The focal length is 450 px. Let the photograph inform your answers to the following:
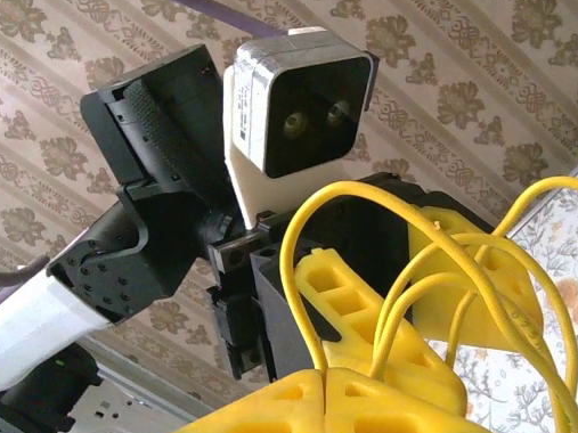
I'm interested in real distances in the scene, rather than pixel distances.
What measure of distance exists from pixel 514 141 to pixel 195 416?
71.2 centimetres

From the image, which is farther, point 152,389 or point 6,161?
point 152,389

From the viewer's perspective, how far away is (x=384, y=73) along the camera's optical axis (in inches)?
24.04

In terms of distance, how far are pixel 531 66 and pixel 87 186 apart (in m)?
0.671

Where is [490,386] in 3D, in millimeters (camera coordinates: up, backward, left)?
(-184, -462, -218)

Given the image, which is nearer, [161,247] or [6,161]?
[161,247]

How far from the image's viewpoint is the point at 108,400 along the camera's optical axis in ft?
1.453

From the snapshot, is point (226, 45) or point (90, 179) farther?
point (90, 179)

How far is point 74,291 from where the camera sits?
0.958 ft

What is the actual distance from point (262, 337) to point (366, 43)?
1.711ft

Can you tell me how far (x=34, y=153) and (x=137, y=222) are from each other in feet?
1.739

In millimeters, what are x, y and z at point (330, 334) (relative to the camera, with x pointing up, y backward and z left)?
(-32, -121, -11)

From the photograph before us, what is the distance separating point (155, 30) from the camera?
0.609m

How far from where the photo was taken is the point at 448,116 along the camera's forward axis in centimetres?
62.4

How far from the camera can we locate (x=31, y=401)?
16.10 inches

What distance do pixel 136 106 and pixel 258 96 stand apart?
0.086 m

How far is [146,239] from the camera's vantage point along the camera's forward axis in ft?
0.833

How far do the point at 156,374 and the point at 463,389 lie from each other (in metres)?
0.809

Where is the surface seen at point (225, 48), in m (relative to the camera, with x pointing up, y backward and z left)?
(0.228, -0.611, 0.086)

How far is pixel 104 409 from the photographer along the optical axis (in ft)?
1.425

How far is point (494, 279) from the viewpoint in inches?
5.83

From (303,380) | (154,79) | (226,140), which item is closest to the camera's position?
(303,380)

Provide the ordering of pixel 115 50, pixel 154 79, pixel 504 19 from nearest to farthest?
pixel 154 79 < pixel 504 19 < pixel 115 50
